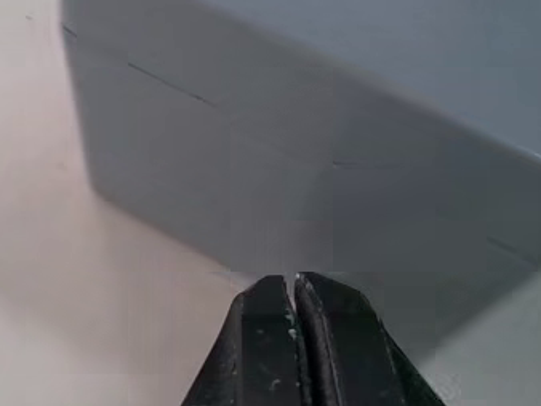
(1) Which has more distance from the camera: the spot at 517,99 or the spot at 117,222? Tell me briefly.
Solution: I'd go with the spot at 117,222.
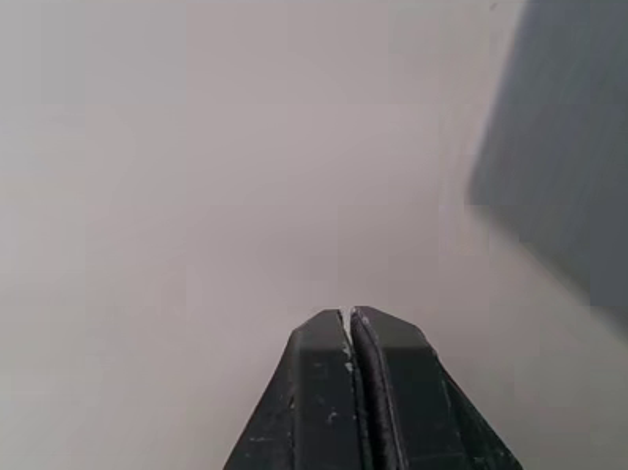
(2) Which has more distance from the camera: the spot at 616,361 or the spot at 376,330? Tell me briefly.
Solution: I'd go with the spot at 616,361.
